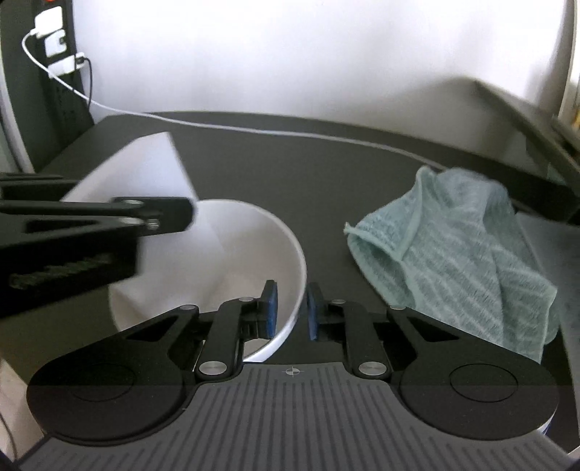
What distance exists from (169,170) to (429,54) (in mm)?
384

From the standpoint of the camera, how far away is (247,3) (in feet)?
0.93

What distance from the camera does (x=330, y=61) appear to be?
33.5 cm

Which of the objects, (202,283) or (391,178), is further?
(391,178)

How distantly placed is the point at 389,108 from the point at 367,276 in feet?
0.96

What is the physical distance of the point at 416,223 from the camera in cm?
23.4

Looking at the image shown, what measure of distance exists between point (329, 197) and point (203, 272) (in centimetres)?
15.4

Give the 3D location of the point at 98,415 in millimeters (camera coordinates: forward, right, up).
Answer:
(35, -41, -38)

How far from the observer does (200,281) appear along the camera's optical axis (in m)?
0.16

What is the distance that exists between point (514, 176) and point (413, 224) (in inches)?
12.05

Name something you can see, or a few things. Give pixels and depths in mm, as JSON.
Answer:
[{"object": "bowl", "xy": [232, 253], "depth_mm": 169}]

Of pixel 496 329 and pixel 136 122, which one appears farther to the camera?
pixel 136 122

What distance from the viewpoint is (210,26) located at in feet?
1.02

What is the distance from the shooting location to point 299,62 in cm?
34.4

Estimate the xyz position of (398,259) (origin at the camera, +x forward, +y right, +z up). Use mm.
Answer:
(197, 80, -21)

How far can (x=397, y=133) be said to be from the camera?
1.288ft

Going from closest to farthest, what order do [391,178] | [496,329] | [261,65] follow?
[496,329] < [391,178] < [261,65]

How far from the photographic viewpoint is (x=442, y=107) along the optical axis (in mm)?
344
